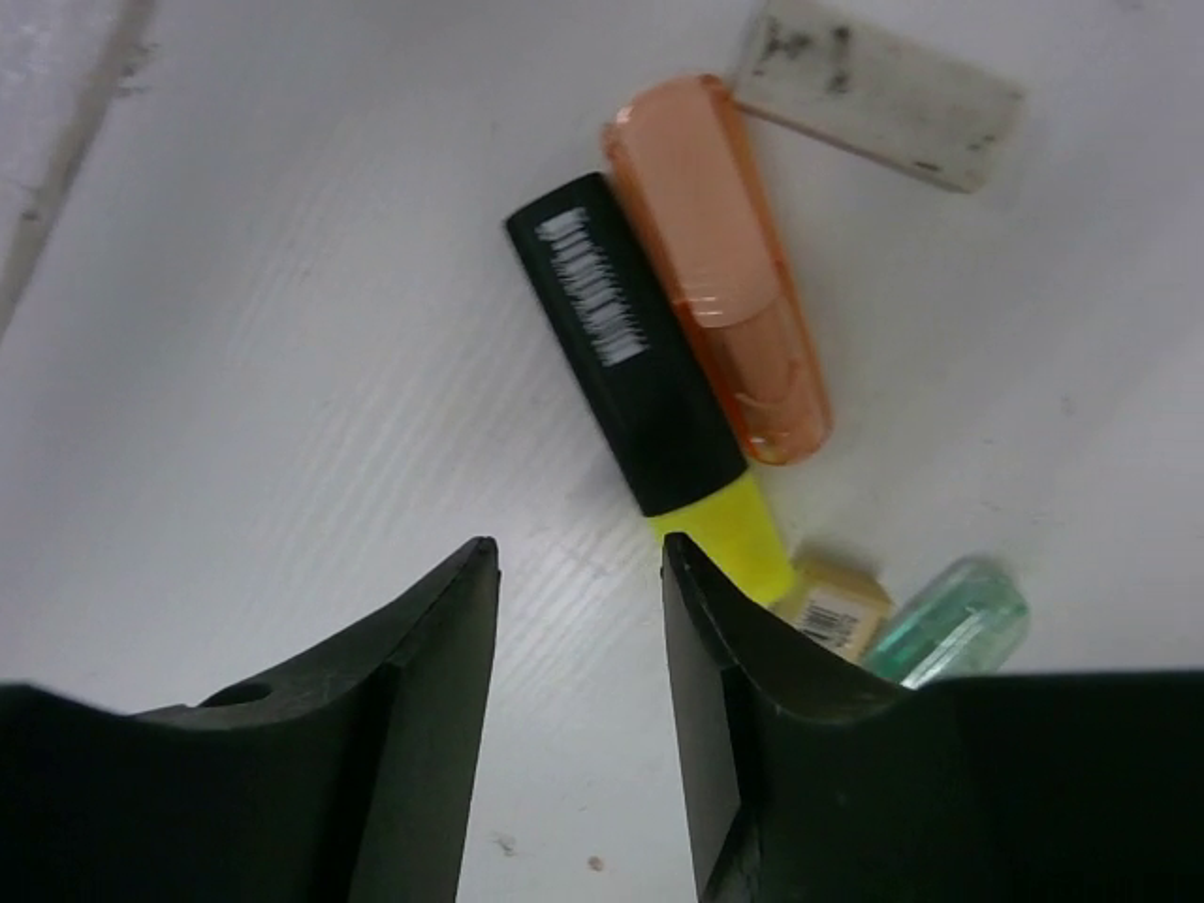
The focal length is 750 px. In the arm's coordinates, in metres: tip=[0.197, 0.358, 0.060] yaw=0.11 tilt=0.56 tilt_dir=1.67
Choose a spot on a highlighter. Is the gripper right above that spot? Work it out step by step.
Highlighter: at (663, 422)
Spot straight below the gripper: (583, 491)
Gap right in the image ≈ 0.017 m
Gap up in the image ≈ 0.021 m
Image right, in the arm's axes = (cos(yaw), sin(yaw)) = (cos(0.11), sin(0.11)) = (0.994, 0.110)
Image up, in the arm's axes = (-sin(yaw), cos(yaw)) = (-0.110, 0.994)
Move = gap right · image right + gap up · image up = 0.017 · (0.994, 0.110) + 0.021 · (-0.110, 0.994) = (0.015, 0.023) m
Target = tip + move = (0.197, 0.358) + (0.015, 0.023) = (0.212, 0.381) m
Length of the move = √(0.015² + 0.023²) = 0.027 m
Lined up (within 0.02 m)? 0.027 ≥ 0.02, so no
